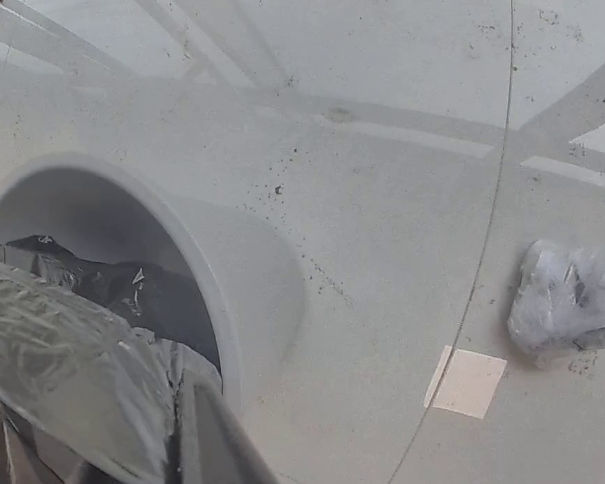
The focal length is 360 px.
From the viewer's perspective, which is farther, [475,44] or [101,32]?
[101,32]

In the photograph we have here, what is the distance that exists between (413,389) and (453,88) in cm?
29.7

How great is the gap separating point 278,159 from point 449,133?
17.6 cm

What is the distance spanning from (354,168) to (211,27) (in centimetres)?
24.9

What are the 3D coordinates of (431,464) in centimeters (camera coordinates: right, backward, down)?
(14.9, -37.1, 23.2)

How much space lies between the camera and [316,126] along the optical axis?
38.0cm

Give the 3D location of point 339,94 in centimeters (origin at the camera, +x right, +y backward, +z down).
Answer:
(4.5, -37.4, -15.2)

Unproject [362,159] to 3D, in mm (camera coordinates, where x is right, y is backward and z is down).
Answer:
(63, -374, -82)

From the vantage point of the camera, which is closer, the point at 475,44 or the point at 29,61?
the point at 475,44

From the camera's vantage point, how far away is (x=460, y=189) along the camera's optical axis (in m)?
0.36

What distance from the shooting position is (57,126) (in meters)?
0.45

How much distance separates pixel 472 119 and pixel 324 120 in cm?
14.9

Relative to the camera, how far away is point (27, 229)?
0.21m

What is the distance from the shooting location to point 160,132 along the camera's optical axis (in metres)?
0.42

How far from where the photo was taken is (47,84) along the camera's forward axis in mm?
456

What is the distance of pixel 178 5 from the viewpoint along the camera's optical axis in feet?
1.32

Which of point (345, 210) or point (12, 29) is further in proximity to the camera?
point (12, 29)

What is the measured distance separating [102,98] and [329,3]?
333mm

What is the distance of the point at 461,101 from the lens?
35.2cm

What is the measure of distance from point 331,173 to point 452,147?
122 millimetres

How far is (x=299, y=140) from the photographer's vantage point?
38.5cm
